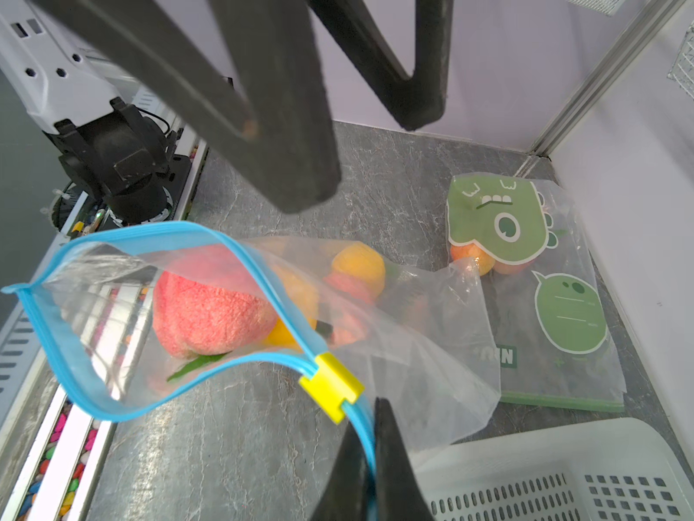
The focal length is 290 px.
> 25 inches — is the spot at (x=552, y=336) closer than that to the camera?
Yes.
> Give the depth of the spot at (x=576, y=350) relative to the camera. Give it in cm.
About 37.5 centimeters.
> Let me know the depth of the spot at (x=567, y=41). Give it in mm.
About 506 millimeters.
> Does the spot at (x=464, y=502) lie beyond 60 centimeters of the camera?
No.
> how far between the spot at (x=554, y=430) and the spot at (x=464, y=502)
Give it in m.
About 0.134 meters.
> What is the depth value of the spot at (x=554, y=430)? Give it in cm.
About 26.3 centimeters.
